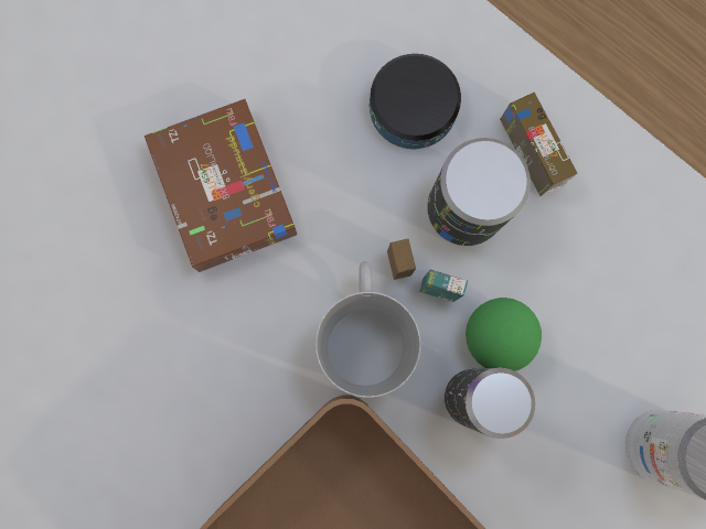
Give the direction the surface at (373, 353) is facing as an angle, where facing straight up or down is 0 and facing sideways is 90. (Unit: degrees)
0°.
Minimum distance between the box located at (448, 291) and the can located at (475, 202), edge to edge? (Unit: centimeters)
3.9 cm.
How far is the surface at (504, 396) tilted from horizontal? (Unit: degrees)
0°.
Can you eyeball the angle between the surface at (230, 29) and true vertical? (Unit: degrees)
90°.
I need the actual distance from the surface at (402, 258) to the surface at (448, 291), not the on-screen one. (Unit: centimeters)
5.0 cm.
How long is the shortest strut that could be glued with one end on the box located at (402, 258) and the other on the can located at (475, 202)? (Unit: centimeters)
3.3 cm.
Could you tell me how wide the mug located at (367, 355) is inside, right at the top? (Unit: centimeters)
8.3 cm.
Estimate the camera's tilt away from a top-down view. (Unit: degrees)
8°.
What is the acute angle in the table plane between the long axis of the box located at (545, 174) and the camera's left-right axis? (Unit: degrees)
64°.
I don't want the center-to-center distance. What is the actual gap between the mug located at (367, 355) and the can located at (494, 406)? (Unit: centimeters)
4.0 cm.
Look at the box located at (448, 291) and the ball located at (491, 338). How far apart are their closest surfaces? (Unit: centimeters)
1.8 cm.
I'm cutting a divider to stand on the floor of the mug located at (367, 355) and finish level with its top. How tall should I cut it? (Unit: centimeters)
8.8 cm.
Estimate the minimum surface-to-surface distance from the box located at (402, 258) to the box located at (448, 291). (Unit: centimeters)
1.1 cm.
